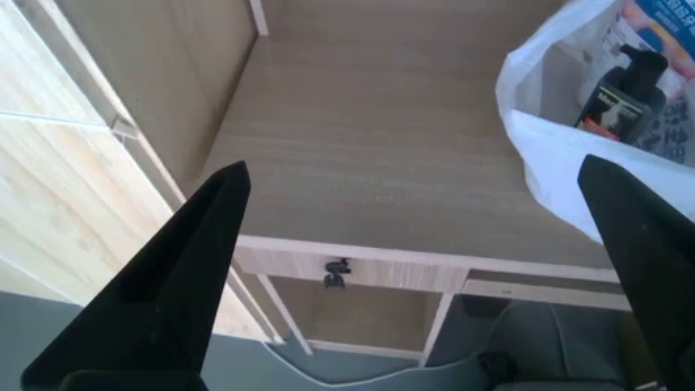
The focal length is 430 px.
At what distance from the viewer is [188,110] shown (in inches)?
20.31

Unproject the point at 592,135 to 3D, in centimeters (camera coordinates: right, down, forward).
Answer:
(21.9, -5.3, 37.4)

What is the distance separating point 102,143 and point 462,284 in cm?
43.0

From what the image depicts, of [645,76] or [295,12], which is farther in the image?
[295,12]

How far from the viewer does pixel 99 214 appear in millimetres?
584

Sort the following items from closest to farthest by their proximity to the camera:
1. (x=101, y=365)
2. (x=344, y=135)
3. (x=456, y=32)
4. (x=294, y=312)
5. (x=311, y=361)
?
(x=101, y=365)
(x=344, y=135)
(x=456, y=32)
(x=294, y=312)
(x=311, y=361)

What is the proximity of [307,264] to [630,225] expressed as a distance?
45.5 cm

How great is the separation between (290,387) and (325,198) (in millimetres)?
733

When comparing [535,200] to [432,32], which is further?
[432,32]

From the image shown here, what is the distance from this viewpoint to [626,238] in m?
0.102

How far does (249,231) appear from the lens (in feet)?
1.532

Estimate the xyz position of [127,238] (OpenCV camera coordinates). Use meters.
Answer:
(-0.311, 0.061, 0.638)

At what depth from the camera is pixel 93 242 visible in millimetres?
676

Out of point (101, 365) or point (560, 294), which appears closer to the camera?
point (101, 365)

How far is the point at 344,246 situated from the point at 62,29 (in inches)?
11.85

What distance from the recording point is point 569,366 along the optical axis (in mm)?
1025

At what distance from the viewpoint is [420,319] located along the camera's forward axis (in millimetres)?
998

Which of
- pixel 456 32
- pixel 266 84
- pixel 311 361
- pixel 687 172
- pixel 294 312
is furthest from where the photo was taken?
pixel 311 361

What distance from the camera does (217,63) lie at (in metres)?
0.562

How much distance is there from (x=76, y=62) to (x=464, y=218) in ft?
1.263

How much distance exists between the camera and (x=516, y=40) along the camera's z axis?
0.627 metres

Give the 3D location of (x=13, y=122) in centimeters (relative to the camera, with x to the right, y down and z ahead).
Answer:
(-32.1, -7.0, 43.6)

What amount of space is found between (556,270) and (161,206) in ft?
1.477
